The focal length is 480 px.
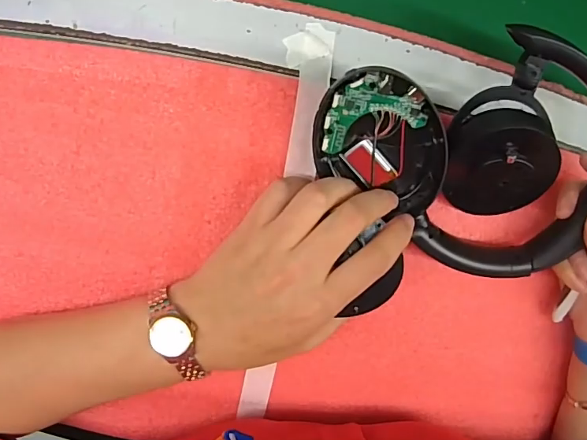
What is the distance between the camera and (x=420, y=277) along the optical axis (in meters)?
0.318

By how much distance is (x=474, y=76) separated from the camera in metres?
0.305

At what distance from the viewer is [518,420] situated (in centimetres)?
36.2

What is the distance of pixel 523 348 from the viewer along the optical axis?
13.66 inches

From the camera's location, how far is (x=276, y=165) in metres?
0.288

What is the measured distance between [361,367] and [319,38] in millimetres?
222

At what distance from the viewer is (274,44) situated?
0.929ft

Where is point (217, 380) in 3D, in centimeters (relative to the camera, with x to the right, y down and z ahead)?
(-5.1, 11.0, 31.4)

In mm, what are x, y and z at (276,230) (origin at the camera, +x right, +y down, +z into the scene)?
(-9, 5, 248)

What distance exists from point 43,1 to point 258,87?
0.507ft

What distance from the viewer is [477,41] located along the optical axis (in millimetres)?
299

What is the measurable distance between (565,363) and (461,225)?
17.8 centimetres

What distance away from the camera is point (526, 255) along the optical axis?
0.299 metres

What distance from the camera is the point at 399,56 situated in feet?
0.965

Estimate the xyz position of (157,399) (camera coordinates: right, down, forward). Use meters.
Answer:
(-0.093, 0.126, 0.312)

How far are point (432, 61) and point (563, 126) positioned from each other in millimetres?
124

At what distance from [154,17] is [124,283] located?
0.552ft

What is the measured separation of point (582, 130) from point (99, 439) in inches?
17.26
